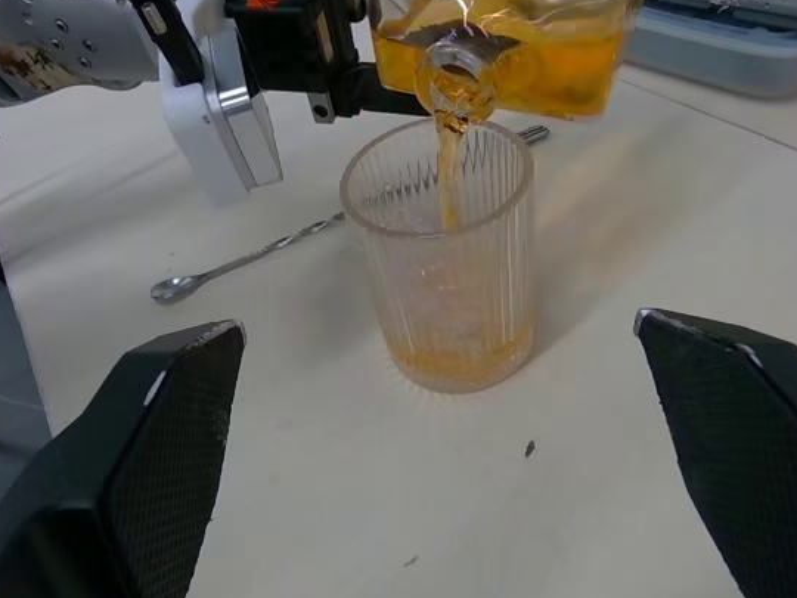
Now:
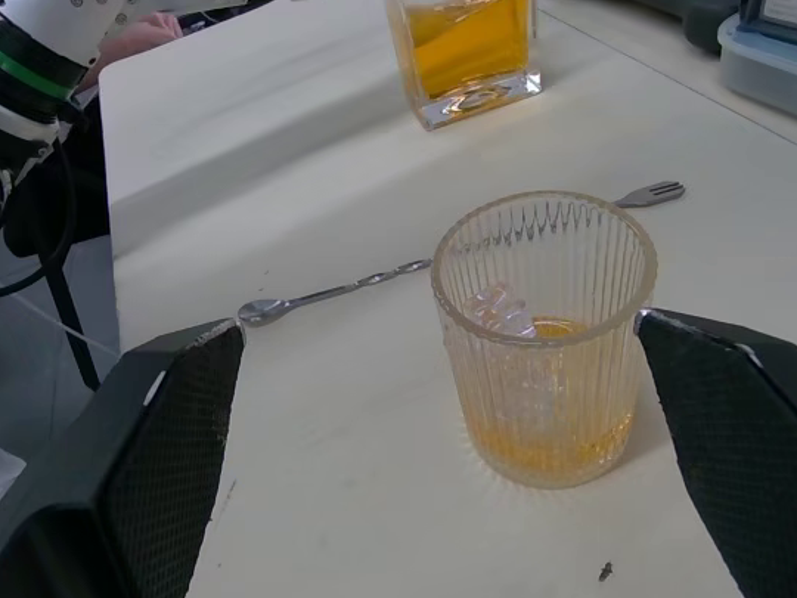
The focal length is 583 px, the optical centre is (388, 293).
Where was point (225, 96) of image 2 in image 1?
[98, 96]
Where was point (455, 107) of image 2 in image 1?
hidden
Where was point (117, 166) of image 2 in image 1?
out of view
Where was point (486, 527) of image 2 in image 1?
[421, 436]
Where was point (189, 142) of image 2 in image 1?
[67, 143]
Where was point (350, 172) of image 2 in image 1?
hidden
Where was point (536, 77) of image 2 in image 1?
hidden
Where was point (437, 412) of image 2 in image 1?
[361, 348]
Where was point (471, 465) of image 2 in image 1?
[400, 387]
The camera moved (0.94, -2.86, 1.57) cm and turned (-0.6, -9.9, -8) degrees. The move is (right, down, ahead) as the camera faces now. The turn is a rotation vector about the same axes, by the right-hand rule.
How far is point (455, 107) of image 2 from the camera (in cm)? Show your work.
Match in image 1: hidden, so can't triangulate
Depth by eye ~ 40.5 cm
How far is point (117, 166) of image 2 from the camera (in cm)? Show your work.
Match in image 1: out of view, so can't triangulate
Depth by eye ~ 46.6 cm
